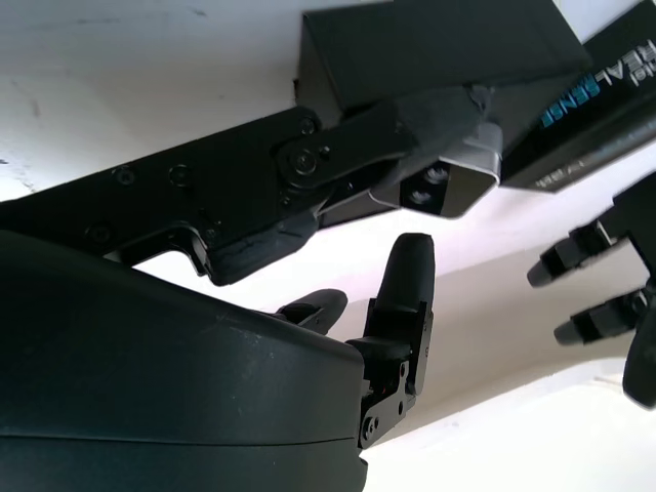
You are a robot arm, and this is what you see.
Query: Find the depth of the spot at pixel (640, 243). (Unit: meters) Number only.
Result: 0.248
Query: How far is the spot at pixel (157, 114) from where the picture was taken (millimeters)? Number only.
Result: 140
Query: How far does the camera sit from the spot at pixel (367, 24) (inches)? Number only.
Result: 4.8
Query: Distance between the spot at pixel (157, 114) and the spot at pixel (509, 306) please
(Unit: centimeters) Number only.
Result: 107.5
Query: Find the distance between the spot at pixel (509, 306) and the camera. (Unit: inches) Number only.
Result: 41.7
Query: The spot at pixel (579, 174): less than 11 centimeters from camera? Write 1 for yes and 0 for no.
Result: 0
